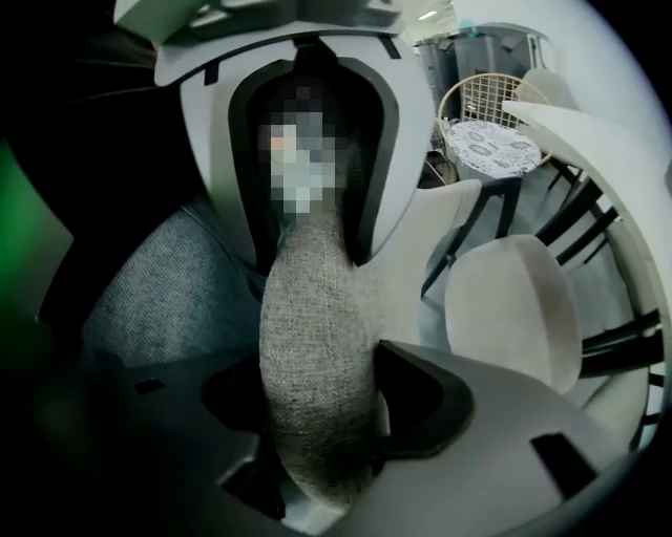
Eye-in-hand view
Input: What distance separates the point at x=434, y=157 from the camera?
Output: 55.6 centimetres
Input: distance camera the point at x=464, y=177
Output: 49.3 centimetres
Input: From the camera, how far is the point at x=454, y=178?
Output: 51.1 centimetres
Input: Is the point at x=456, y=154 out past 100 centimetres from the camera?
Output: no
